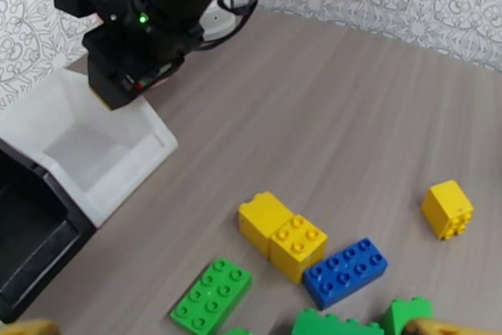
Operator: Which is safer from a crop that removes the bottom part of the photo, the yellow brick at (446, 204) or the blue brick at (344, 272)?
Robot: the yellow brick
Operator: If a robot correctly reported which side of the yellow brick at (446, 204) the blue brick at (344, 272) is on, what did it report, left or right?
Robot: left
Operator: Ranked by vertical place in the image, with rank 1 nearest the top edge, which of the green brick at (213, 295) or the yellow brick at (446, 204) has the higher-numbered rank?
Robot: the green brick
Operator: From the camera's view, to catch the yellow brick at (446, 204) before it topples sideways into the blue brick at (344, 272), put the support on its right or left side?
Robot: left
